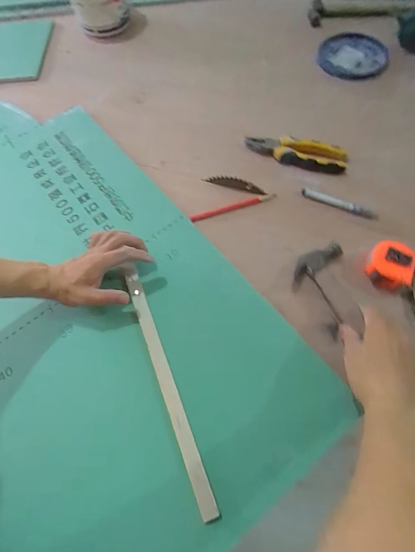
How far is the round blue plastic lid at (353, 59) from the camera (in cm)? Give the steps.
Opposite edges: (316, 56), (389, 56)
Physical size ≈ 17.8 cm
Size in pixels = 389 − 316 = 73 px
Focal length ≈ 290 px
Distance = focal length × physical size / size in pixels = 290 × 17.8 / 73 = 70.7 cm
